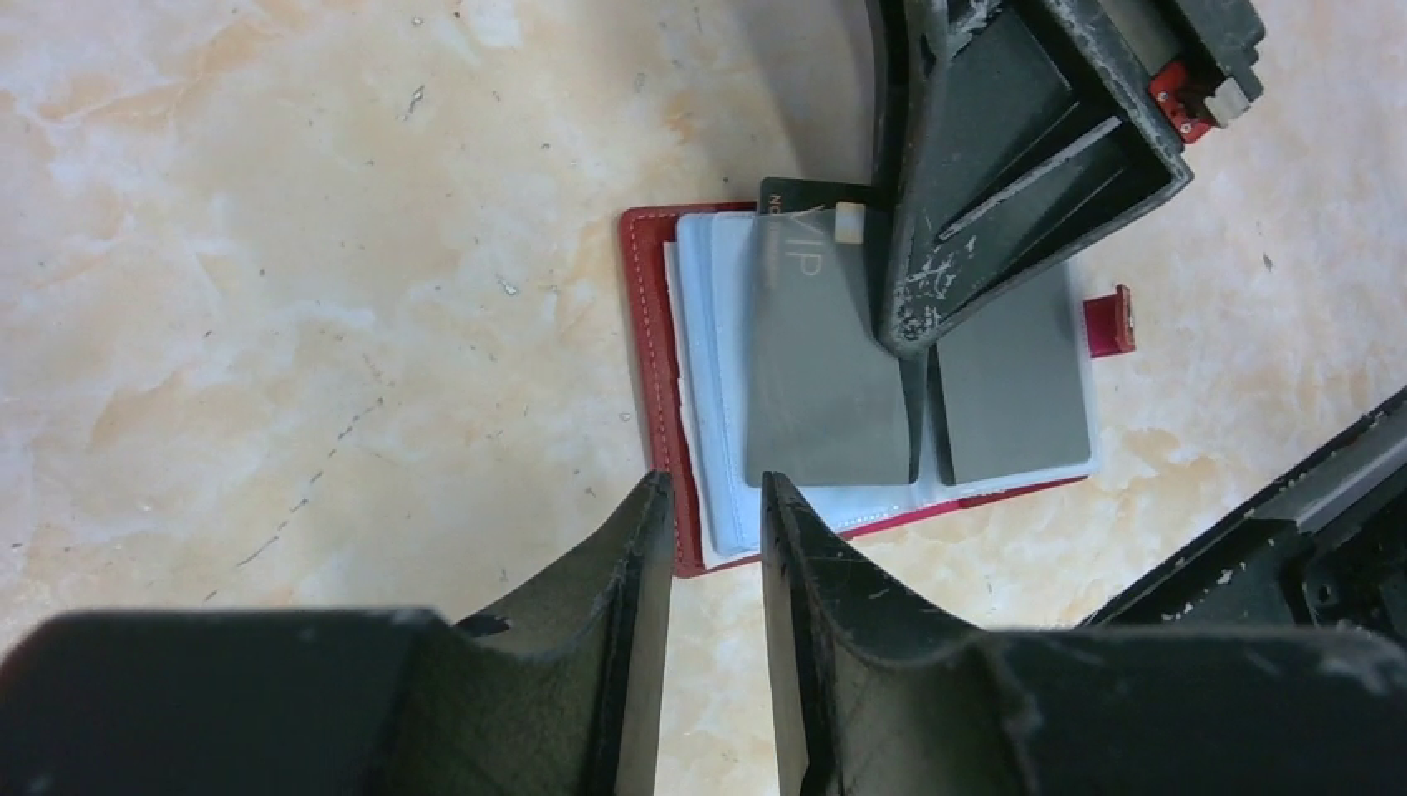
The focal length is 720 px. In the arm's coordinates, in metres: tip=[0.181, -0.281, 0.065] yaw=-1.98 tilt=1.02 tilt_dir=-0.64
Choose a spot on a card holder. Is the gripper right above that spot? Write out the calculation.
Card holder: pixel (642, 330)
Where the gripper would land: (646, 487)
Error right in the picture ≈ -0.003 m
Error up in the picture ≈ 0.042 m
Picture right, in the arm's axes = (cos(yaw), sin(yaw)) = (cos(-1.98), sin(-1.98)) = (-0.398, -0.917)
Picture up, in the arm's axes = (-sin(yaw), cos(yaw)) = (0.917, -0.398)
Move = error right × picture right + error up × picture up = -0.003 × (-0.398, -0.917) + 0.042 × (0.917, -0.398) = (0.040, -0.014) m
Goal = tip + move = (0.181, -0.281) + (0.040, -0.014) = (0.221, -0.295) m
Distance to move = √(0.040² + (-0.014)²) = 0.042 m
Lined up (within 0.02 m)? 0.042 ≥ 0.02, so no
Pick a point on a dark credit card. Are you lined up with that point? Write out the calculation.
Dark credit card: pixel (803, 208)
Where the gripper would land: (646, 487)
Error right in the picture ≈ 0.037 m
Error up in the picture ≈ 0.076 m
Picture right, in the arm's axes = (cos(yaw), sin(yaw)) = (cos(-1.98), sin(-1.98)) = (-0.398, -0.917)
Picture up, in the arm's axes = (-sin(yaw), cos(yaw)) = (0.917, -0.398)
Move = error right × picture right + error up × picture up = 0.037 × (-0.398, -0.917) + 0.076 × (0.917, -0.398) = (0.055, -0.064) m
Goal = tip + move = (0.181, -0.281) + (0.055, -0.064) = (0.236, -0.345) m
Distance to move = √(0.055² + (-0.064)²) = 0.084 m
Lined up (within 0.02 m)? 0.084 ≥ 0.02, so no
